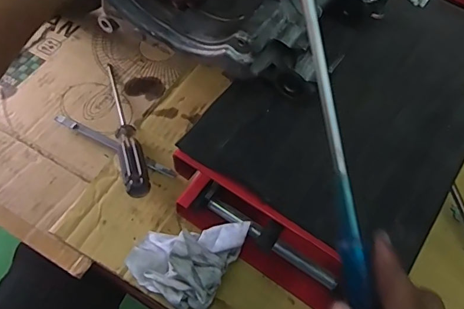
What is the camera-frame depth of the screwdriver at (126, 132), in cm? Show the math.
Edge pixels: (110, 64), (135, 197)
Physical size across the view ≈ 17.6 cm
Size in pixels = sqrt((135 - 110)^2 + (197 - 64)^2) = 135 px
Focal length ≈ 430 px
Distance = focal length * physical size / size in pixels = 430 * 17.6 / 135 = 56.1 cm
